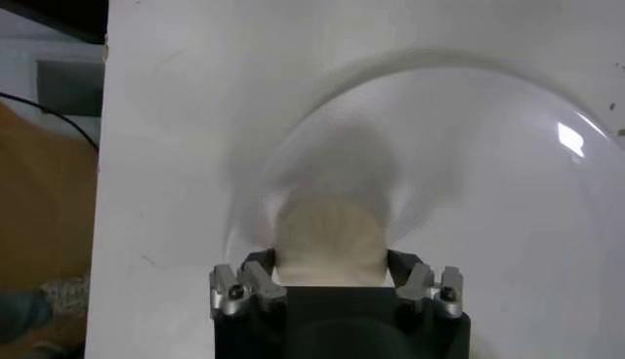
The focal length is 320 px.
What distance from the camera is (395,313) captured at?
15.0 centimetres

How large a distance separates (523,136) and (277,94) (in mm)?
185

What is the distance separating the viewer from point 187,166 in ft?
0.812

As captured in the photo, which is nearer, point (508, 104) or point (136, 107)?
point (508, 104)

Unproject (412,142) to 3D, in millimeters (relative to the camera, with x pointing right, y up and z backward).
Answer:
(70, 28, -232)

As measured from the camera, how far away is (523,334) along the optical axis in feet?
0.797

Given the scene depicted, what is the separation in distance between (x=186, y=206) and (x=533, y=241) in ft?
0.877

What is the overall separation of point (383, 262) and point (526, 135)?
14.1cm

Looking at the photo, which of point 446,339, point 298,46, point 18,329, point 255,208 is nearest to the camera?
point 446,339

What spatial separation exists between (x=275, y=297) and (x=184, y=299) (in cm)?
13.6

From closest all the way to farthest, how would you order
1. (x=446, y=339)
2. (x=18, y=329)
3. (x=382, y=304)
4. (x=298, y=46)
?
(x=446, y=339) → (x=382, y=304) → (x=298, y=46) → (x=18, y=329)

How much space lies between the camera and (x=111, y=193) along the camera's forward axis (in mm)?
248

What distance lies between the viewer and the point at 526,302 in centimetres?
24.2

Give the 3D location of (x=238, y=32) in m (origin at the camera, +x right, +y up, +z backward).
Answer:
(-0.060, 0.114, -0.246)

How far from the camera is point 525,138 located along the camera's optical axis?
0.233m

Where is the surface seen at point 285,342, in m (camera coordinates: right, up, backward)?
(-0.012, -0.065, -0.127)

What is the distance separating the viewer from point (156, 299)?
24.8 centimetres

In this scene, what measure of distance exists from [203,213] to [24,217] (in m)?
1.128

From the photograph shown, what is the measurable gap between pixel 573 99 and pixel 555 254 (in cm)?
12.1

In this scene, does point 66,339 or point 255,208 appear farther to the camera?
point 66,339

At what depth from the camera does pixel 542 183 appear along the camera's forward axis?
0.778ft

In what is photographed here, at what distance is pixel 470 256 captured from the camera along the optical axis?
24.1cm

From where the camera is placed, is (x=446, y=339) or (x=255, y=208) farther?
(x=255, y=208)
